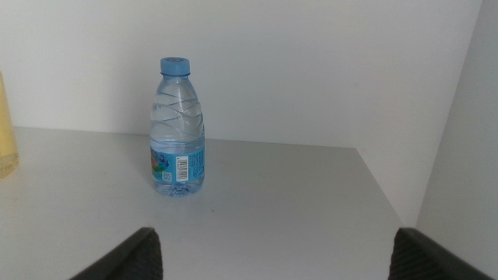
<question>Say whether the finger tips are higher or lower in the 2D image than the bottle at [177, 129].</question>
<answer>The finger tips are lower in the 2D image.</answer>
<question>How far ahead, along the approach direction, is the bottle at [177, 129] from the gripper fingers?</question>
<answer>13.4 in along the approach axis.</answer>
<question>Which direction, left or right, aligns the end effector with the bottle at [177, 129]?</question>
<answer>Left, no doubt.</answer>
